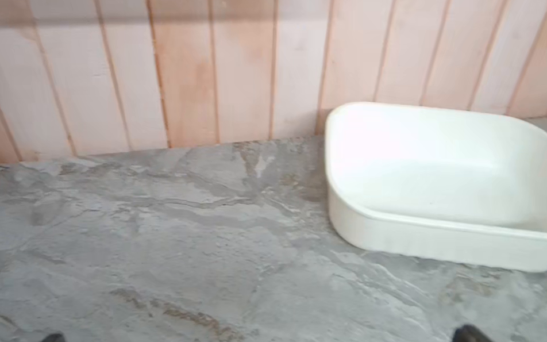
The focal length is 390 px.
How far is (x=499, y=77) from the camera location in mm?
525

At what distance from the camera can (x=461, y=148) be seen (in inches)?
18.06

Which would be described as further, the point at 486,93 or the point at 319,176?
the point at 486,93

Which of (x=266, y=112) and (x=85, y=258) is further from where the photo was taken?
(x=266, y=112)

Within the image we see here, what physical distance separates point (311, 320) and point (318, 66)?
271mm

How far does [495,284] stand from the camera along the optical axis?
0.375m

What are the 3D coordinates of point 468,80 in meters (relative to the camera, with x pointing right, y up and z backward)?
(0.263, 0.116, -0.521)

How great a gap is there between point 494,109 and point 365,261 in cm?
33.0

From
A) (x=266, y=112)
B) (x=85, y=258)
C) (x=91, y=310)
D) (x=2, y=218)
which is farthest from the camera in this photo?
(x=266, y=112)

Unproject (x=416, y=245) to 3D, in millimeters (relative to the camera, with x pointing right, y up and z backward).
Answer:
(131, -61, -367)

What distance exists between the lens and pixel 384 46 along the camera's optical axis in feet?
1.538

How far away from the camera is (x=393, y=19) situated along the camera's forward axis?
448mm

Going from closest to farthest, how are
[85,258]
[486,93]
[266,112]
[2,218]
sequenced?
[85,258] < [2,218] < [266,112] < [486,93]

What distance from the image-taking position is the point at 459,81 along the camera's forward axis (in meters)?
0.520

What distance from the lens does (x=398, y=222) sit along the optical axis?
1.119 feet

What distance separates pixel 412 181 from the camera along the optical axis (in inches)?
17.69

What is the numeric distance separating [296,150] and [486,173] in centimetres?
22.4

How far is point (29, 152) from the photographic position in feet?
1.556

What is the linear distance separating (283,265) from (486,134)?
0.271m

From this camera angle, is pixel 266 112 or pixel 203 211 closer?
pixel 203 211

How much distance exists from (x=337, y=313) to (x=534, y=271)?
0.633 ft

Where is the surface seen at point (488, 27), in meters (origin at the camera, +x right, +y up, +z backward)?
(0.268, 0.170, -0.476)

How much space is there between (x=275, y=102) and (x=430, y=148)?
0.634ft
